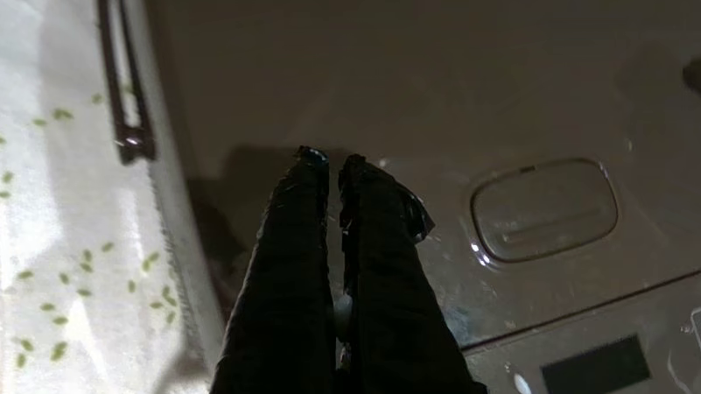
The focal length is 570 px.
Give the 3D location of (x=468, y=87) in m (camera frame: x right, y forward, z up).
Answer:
(0.049, 0.255, 0.047)

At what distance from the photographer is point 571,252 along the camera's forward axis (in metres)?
0.25

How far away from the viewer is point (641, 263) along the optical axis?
0.26 metres

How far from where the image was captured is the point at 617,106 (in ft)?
0.91

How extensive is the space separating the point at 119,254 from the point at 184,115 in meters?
0.20

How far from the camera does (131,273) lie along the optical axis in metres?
0.38

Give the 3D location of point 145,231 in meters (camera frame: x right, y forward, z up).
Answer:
(-0.147, 0.389, -0.025)

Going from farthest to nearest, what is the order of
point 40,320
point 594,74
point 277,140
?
point 40,320 → point 594,74 → point 277,140

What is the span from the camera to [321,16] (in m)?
0.24

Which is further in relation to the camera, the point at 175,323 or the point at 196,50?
the point at 175,323

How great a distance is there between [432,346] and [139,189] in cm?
35.4

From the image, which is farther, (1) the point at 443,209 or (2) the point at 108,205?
(2) the point at 108,205

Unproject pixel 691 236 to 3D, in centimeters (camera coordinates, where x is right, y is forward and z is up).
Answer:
(14.8, 26.8, -1.8)

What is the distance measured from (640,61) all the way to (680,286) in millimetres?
106

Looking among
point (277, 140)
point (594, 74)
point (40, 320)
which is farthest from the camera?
point (40, 320)

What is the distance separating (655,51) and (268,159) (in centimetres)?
19.6

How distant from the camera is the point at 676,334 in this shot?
25.0 cm

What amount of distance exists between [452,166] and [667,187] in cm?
10.3

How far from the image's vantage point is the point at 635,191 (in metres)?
0.27

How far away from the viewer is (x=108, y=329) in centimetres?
35.8

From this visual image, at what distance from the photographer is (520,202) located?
0.812ft

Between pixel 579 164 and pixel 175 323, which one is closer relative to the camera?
pixel 579 164

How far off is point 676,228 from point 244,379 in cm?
24.5
